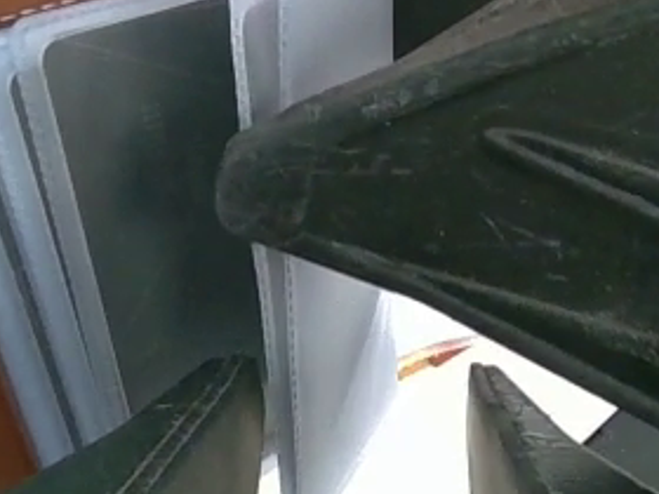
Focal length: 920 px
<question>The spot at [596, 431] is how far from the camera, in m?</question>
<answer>about 0.300 meters</answer>
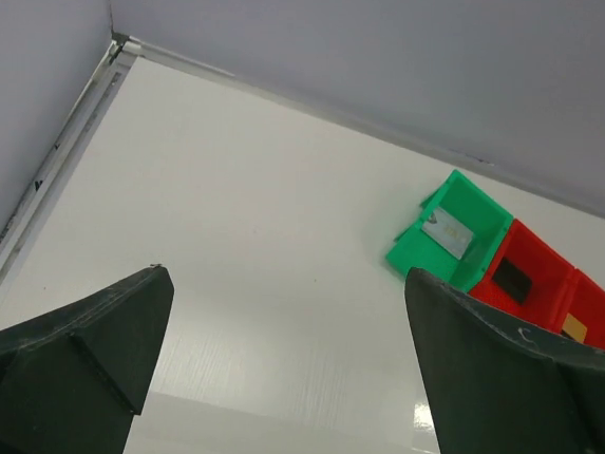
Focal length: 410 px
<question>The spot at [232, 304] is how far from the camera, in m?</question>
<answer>about 0.542 meters</answer>
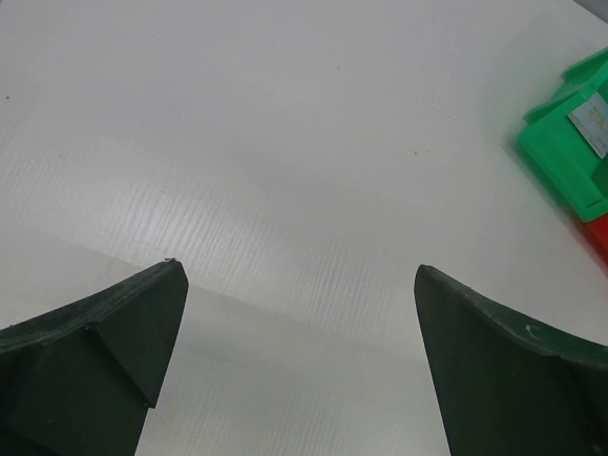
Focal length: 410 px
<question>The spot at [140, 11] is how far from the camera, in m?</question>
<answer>about 0.333 meters</answer>
